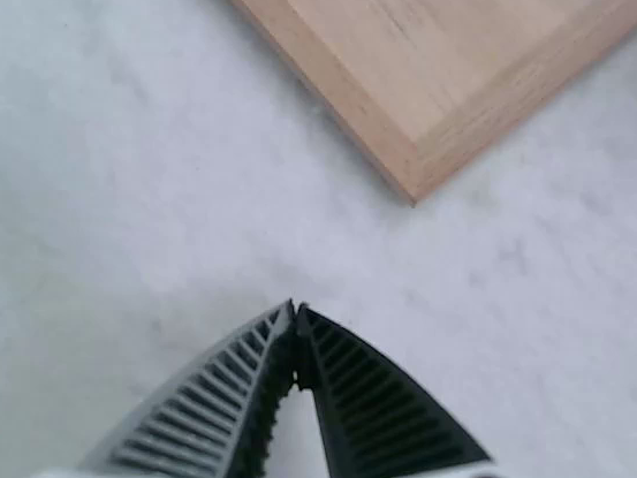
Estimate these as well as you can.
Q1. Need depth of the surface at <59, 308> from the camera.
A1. 15.2 cm.

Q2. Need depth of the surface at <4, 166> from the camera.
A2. 15.4 cm.

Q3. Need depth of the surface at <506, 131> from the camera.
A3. 14.1 cm.

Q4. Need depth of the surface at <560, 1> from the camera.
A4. 14.5 cm.

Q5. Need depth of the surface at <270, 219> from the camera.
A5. 14.8 cm.

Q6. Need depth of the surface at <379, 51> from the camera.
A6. 14.8 cm.

